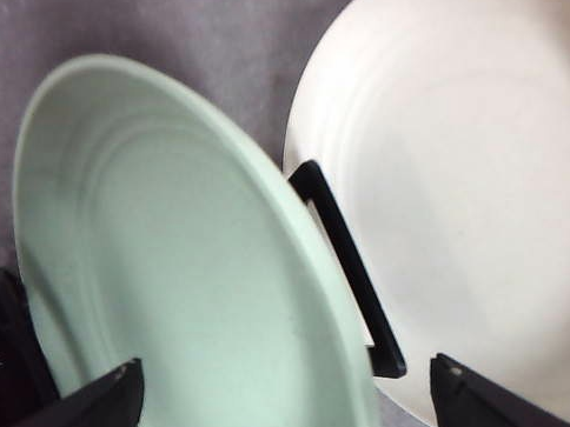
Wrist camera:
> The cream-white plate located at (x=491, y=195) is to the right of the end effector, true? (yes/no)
yes
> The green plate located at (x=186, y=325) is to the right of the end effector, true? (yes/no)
no
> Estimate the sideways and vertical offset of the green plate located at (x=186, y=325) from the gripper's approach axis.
left by 39 mm; down by 23 mm
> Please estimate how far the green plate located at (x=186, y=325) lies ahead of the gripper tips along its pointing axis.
approximately 73 mm
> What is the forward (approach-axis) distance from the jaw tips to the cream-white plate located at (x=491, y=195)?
approximately 105 mm
